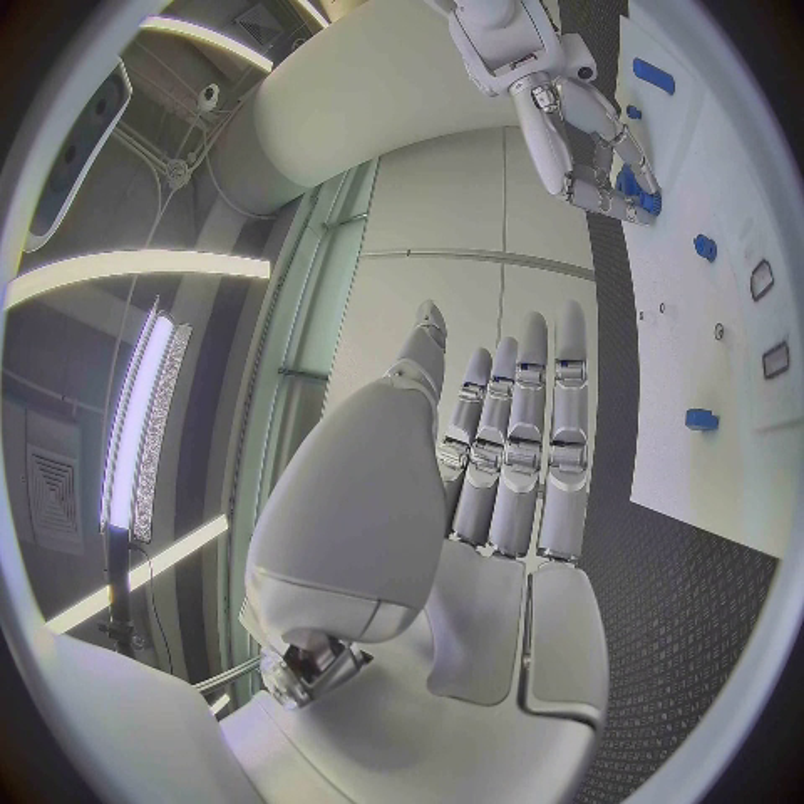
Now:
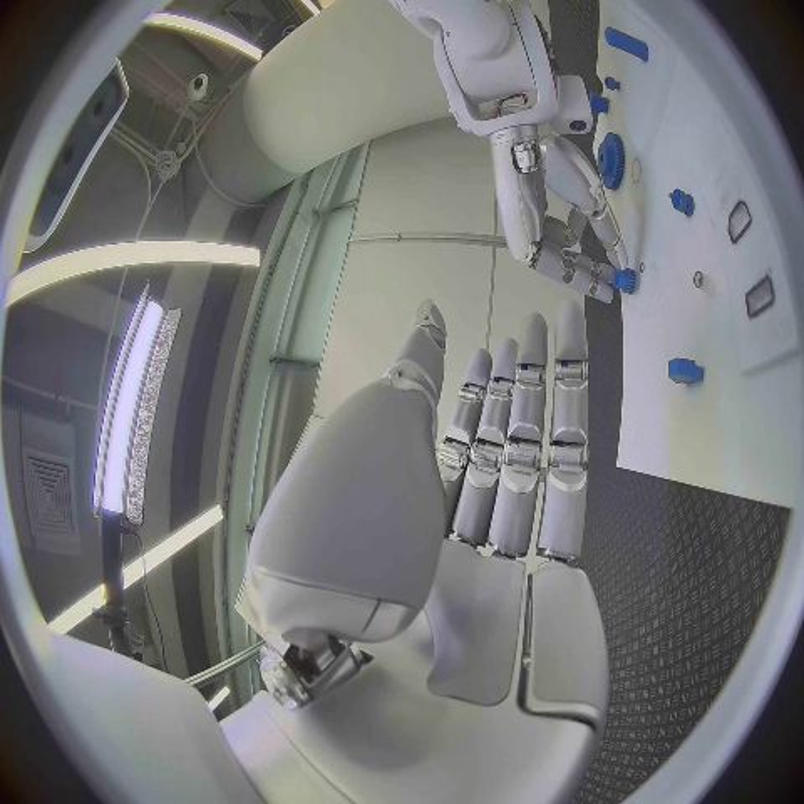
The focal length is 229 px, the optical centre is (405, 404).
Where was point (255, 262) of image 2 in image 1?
[264, 273]
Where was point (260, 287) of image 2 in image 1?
[269, 300]
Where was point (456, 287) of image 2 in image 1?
[465, 304]
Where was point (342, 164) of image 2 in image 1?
[351, 179]
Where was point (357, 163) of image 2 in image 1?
[366, 178]
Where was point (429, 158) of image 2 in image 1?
[438, 173]
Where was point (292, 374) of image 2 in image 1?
[300, 386]
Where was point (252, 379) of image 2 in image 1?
[259, 390]
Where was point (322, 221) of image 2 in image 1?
[331, 235]
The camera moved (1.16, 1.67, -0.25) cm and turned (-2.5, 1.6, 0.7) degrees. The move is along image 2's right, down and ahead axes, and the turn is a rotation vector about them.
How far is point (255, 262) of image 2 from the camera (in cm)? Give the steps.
Match in image 1: (264, 273)
Lens distortion: too large to triangulate
Depth ≈ 135.9 cm
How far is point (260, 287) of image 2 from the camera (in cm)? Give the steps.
Match in image 1: (269, 300)
Lens distortion: too large to triangulate
Depth ≈ 161.1 cm
